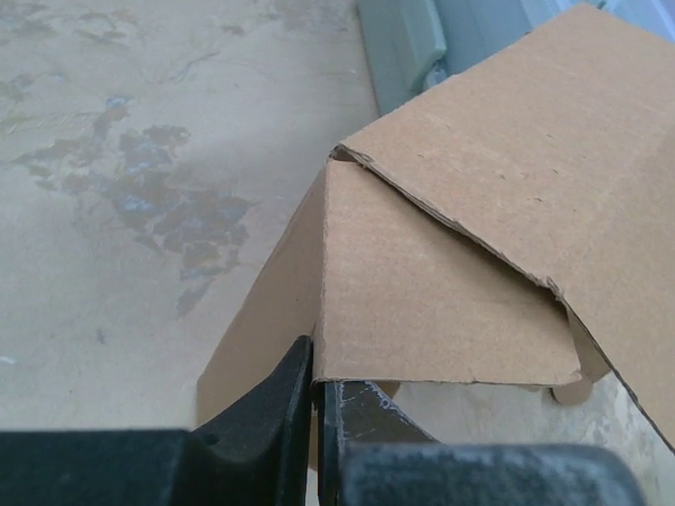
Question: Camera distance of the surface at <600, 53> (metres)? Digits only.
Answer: 0.188

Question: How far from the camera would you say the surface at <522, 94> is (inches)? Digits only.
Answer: 6.3

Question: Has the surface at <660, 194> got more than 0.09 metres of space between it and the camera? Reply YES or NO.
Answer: YES

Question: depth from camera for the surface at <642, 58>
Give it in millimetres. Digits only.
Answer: 193

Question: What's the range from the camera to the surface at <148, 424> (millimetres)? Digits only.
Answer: 316

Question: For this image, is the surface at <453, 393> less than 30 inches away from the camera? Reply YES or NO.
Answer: YES

